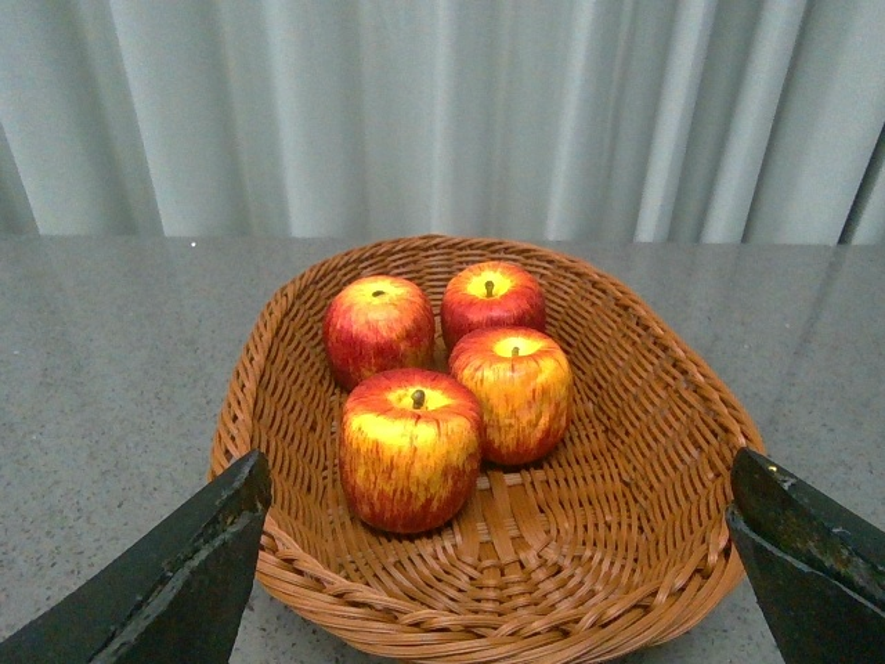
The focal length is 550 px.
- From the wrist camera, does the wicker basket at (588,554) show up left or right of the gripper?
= right
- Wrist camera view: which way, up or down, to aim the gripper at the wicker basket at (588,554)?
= down
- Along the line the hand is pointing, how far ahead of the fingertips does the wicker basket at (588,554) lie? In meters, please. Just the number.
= 0.089
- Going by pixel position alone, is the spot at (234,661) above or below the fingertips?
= below
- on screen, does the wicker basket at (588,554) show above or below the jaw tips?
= below
